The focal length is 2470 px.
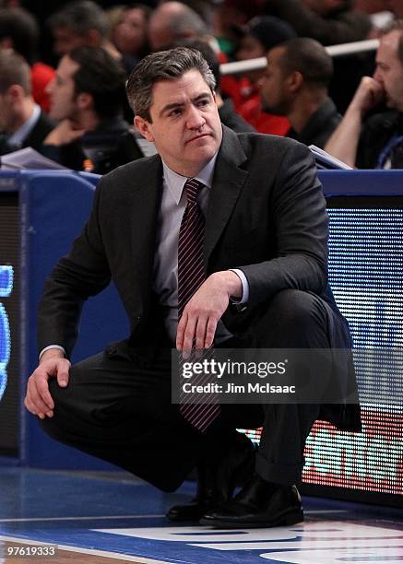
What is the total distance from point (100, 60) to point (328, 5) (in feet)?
9.36

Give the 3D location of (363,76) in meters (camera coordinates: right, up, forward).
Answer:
(0.90, 1.14, 13.71)

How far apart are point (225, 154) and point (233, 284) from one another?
763mm

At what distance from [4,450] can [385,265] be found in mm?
2525

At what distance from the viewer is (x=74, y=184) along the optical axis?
372 inches

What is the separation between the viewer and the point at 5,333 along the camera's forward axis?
31.5 ft

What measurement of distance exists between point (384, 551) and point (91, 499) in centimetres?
191

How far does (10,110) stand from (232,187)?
27.1ft

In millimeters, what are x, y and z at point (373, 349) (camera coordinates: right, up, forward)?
(539, -212, 7717)

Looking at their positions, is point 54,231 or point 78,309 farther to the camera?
point 54,231

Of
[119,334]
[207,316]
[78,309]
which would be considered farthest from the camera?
[119,334]

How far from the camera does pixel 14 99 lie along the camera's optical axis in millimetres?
15286

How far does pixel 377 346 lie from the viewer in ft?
25.2

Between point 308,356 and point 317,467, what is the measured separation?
52.1 inches

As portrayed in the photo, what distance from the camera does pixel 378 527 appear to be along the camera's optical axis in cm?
736

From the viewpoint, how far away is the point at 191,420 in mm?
7274

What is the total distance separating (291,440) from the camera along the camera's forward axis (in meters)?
6.65

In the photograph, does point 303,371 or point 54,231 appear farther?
point 54,231

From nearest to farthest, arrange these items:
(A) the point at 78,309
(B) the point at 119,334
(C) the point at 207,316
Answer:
(C) the point at 207,316, (A) the point at 78,309, (B) the point at 119,334

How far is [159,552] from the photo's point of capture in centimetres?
639

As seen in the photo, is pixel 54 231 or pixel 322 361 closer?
pixel 322 361

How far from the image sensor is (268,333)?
6828 mm

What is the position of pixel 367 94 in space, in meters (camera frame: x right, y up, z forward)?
(0.79, 0.90, 11.81)
